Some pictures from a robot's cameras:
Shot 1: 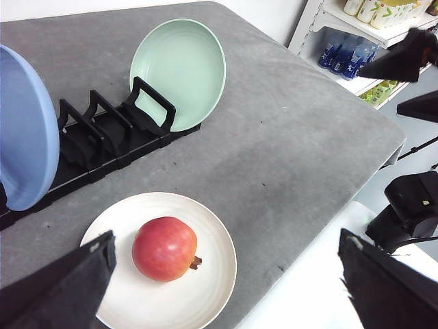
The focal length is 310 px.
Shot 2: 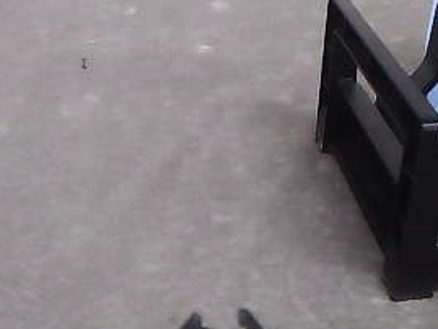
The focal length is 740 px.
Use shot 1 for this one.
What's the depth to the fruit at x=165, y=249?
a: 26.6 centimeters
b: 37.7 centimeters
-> b
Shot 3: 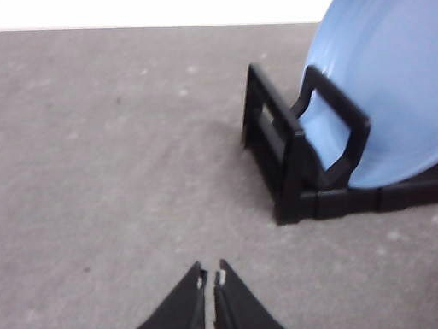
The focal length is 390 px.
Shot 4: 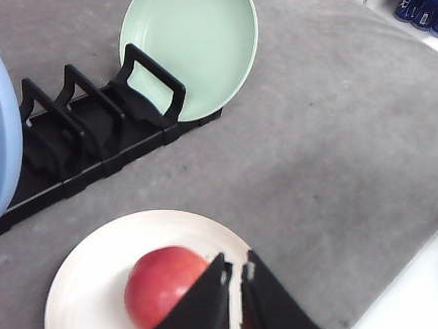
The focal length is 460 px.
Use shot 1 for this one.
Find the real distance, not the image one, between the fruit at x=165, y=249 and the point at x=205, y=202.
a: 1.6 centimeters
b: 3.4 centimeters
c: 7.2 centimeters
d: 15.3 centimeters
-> d
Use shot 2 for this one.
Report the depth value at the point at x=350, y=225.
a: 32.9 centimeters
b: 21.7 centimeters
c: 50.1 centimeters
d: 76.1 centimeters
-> a
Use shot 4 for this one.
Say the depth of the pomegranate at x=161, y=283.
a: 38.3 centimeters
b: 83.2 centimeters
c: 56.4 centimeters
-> a
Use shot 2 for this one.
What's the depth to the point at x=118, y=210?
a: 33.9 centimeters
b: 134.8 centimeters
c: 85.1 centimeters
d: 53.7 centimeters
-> a
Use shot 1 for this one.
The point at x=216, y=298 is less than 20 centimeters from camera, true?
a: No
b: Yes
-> a
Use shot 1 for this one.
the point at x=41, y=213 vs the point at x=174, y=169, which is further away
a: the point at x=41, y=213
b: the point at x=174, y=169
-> b
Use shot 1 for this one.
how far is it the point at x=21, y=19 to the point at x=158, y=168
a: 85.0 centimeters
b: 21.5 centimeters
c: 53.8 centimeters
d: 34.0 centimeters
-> c
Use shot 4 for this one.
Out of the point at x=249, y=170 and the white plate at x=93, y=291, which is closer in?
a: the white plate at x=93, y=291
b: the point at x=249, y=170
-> a
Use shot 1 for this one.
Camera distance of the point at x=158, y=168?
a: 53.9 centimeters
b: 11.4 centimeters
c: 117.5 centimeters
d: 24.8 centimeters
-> a
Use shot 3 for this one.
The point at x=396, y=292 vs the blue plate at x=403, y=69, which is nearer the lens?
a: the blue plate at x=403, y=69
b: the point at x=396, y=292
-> b
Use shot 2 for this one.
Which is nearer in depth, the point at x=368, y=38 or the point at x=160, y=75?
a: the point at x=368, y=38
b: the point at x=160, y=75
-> a
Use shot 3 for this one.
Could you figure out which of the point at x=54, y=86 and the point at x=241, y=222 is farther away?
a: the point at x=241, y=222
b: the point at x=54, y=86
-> b
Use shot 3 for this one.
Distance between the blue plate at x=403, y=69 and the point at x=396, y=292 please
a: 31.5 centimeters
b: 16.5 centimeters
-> b
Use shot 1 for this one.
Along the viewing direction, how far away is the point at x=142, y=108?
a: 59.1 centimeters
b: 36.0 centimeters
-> a
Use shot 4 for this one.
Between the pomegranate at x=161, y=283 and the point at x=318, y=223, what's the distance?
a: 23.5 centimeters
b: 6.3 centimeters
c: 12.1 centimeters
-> a
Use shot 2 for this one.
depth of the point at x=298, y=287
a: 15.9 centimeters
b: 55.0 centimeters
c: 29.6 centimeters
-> c
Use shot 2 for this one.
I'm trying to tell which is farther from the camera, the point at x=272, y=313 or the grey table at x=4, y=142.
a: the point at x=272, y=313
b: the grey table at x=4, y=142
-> b
